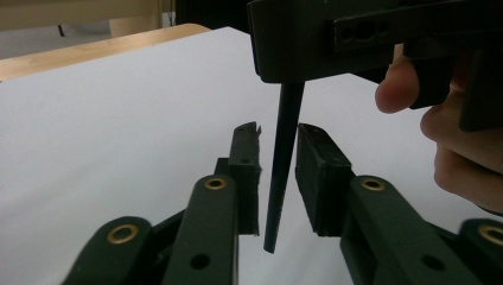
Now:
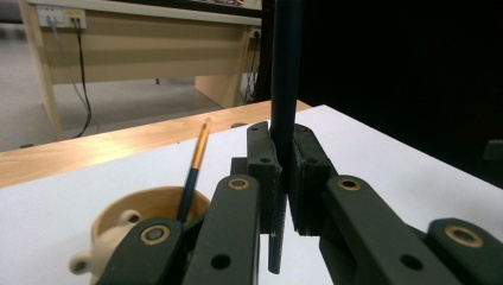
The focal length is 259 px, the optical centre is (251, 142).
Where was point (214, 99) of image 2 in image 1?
hidden
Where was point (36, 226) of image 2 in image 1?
out of view
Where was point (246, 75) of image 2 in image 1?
[166, 15]
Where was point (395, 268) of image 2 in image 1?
on the gripper
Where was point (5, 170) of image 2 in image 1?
out of view
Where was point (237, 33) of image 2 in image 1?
out of view
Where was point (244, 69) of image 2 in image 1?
[163, 8]
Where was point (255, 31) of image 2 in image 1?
out of view
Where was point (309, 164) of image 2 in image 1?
on the gripper
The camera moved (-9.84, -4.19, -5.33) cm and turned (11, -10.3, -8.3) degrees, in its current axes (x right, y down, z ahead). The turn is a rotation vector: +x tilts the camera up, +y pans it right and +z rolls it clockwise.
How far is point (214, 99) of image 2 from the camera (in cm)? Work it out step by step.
In image 1: hidden, so can't triangulate
Estimated depth: about 223.7 cm
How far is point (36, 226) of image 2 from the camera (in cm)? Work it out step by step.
In image 1: out of view, so can't triangulate
Estimated depth: about 22.6 cm
